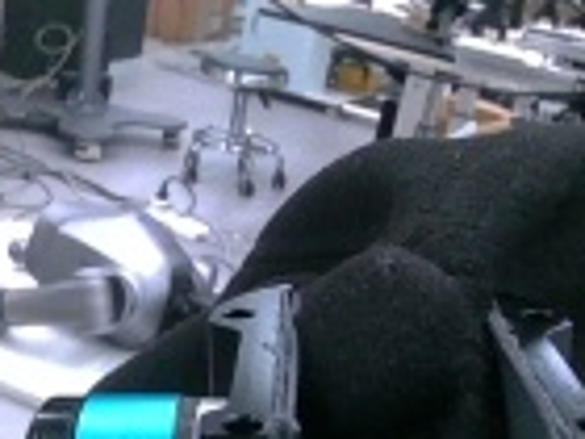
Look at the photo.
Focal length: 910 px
camera range to pixel (10, 194): 9.1 ft
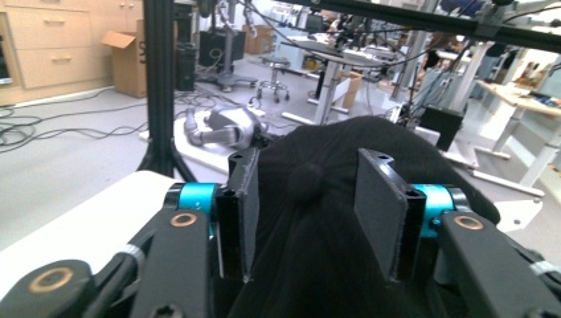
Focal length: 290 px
camera range to pixel (5, 182): 4.5 ft
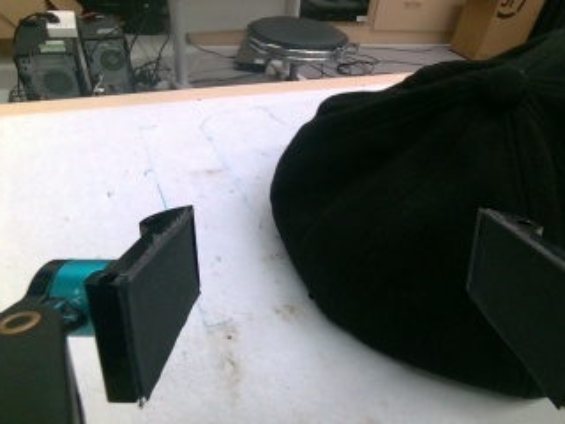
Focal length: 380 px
camera range to pixel (39, 225): 0.8 ft
